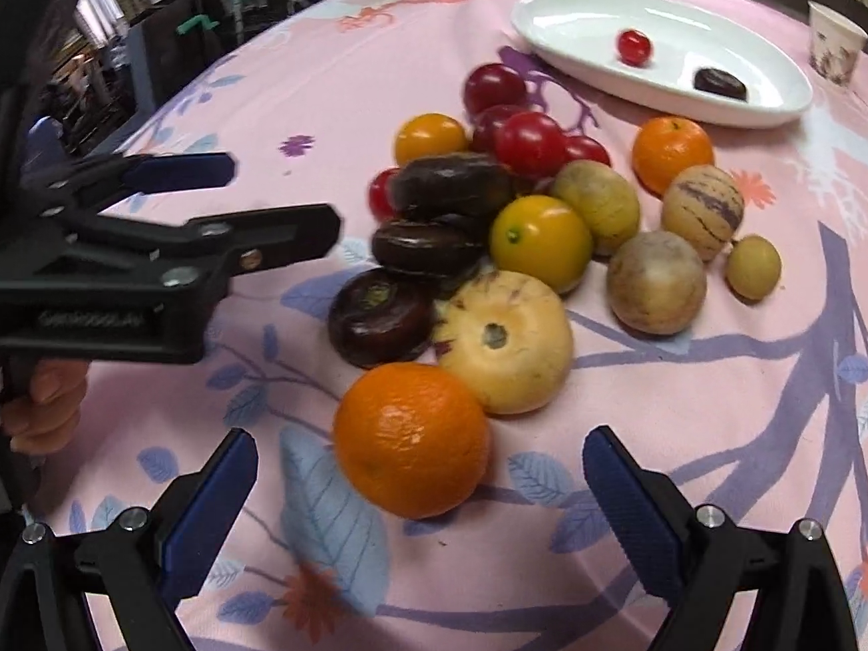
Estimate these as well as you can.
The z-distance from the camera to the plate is 0.282 meters.
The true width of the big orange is 0.045 meters.
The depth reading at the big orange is 0.100 meters.
